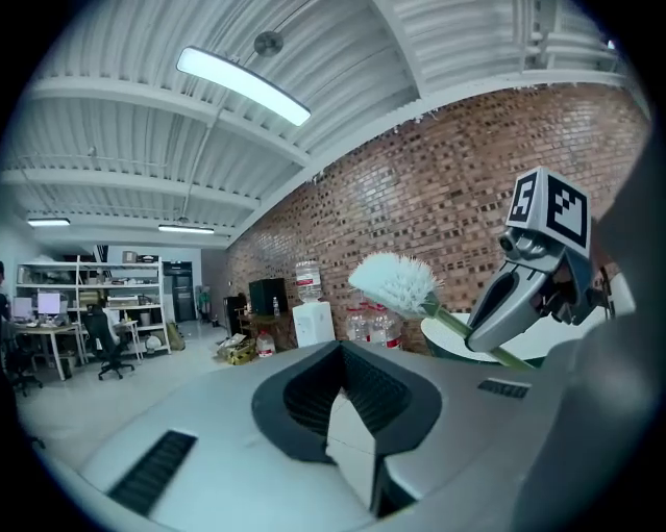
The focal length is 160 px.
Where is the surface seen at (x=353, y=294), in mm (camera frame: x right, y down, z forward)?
(216, 294, 1618)

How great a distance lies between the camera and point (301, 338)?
5.201 feet

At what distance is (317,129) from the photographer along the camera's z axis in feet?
5.359

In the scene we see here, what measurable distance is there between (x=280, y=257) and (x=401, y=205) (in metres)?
1.878

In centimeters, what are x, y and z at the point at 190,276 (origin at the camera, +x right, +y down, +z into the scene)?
(-509.3, 40.6, 452.1)

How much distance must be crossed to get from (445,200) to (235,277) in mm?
4546

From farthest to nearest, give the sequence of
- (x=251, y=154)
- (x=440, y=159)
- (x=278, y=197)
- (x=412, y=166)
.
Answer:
(x=278, y=197), (x=251, y=154), (x=412, y=166), (x=440, y=159)

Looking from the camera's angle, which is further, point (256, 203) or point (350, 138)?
point (256, 203)

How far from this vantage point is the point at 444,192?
1049 millimetres

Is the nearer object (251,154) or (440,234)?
(440,234)

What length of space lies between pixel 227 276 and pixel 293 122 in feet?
14.831

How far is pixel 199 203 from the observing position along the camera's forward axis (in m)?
2.537

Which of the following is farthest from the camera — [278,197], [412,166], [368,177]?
[278,197]

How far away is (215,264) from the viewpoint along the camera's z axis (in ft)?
17.435

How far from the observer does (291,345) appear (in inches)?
89.44

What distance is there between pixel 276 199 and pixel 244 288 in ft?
7.254

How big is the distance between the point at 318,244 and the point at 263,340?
1614 mm

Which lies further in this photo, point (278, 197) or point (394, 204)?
point (278, 197)

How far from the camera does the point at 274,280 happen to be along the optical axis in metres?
2.221

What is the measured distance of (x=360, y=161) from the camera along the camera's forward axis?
1518 millimetres

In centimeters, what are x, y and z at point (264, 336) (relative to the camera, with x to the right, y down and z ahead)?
(-100.9, 104.6, 211.3)

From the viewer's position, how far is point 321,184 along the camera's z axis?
187.0 cm

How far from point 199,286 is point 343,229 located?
240.85 inches
